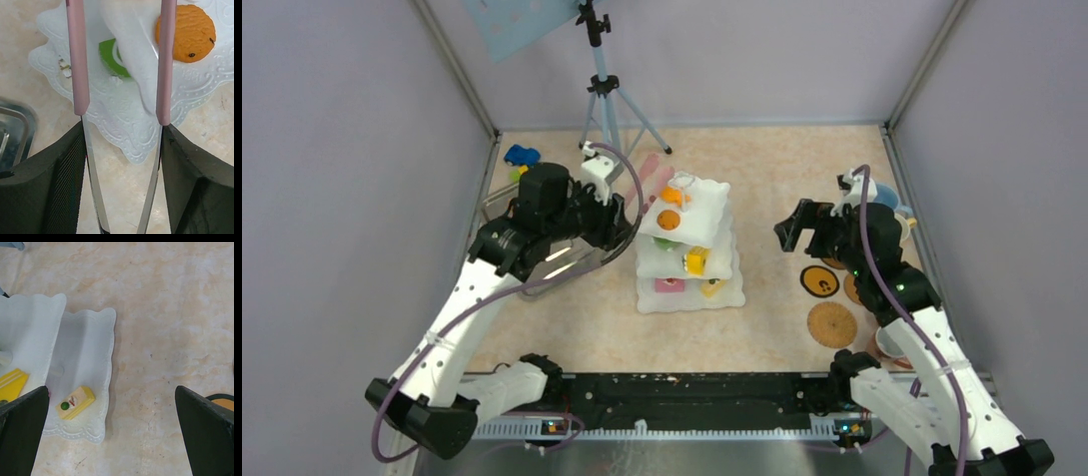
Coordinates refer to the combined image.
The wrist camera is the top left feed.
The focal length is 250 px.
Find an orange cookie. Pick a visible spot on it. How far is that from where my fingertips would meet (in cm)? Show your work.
Where the fingertips would meet: pixel (124, 128), depth ≈ 14.9 cm
Orange cookie: pixel (189, 32), depth ≈ 17.0 cm
Ahead = object depth - fingertip depth = 17.0 - 14.9 = 2.1 cm
Right of the fingertips ≈ 4.5 cm
Down from the fingertips ≈ -6.3 cm
Distance = sqrt(ahead^2 + right^2 + down^2) = sqrt(2.1^2 + 4.5^2 + (-6.3)^2) = 8.0 cm
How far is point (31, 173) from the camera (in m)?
0.07
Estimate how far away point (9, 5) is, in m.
0.41
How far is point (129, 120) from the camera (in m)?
0.28
